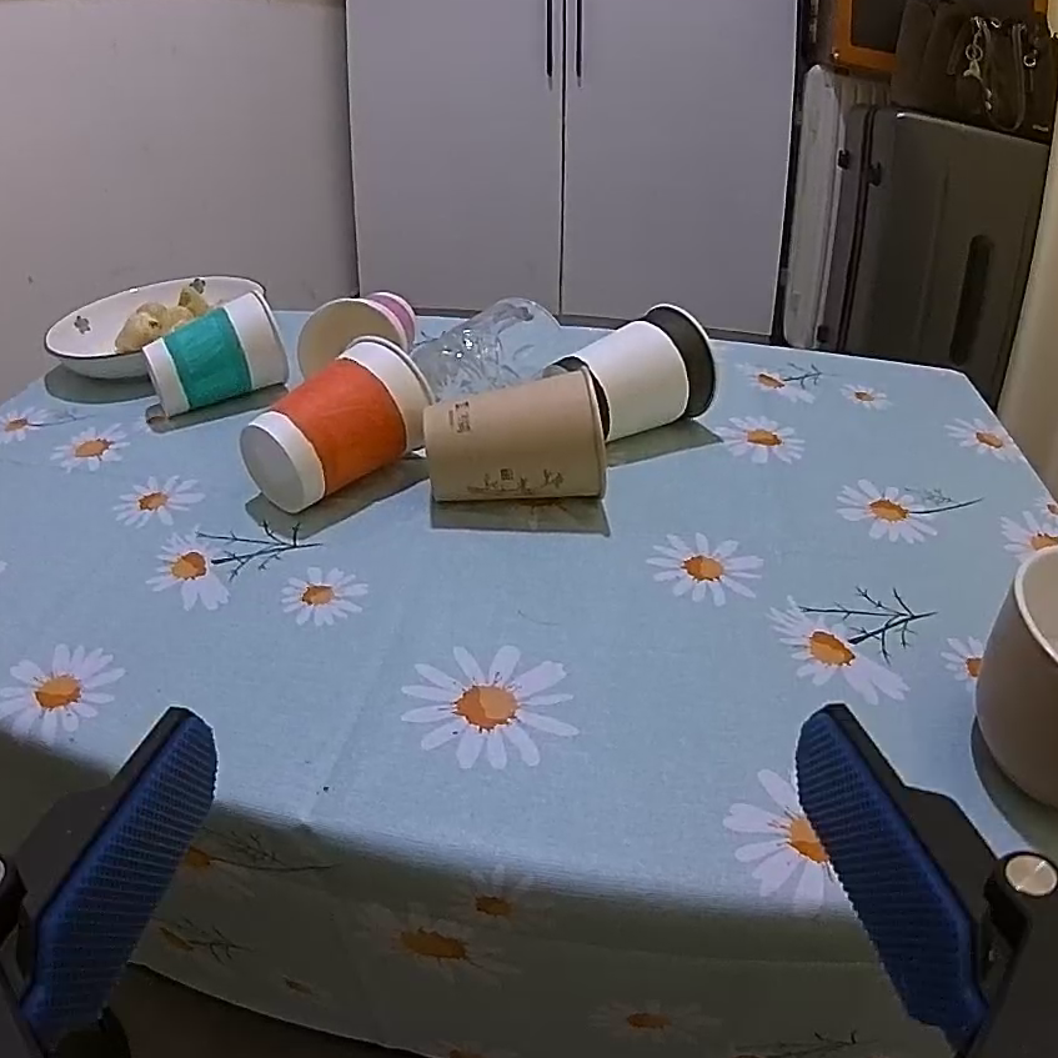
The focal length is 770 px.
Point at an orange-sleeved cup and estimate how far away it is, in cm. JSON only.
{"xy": [354, 417], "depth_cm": 39.6}
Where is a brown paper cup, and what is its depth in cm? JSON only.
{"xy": [533, 440], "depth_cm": 37.7}
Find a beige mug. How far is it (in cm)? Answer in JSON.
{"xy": [1047, 687], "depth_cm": 20.4}
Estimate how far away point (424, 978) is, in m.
0.287
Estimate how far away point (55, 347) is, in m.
0.568
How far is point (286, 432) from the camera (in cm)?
37.5
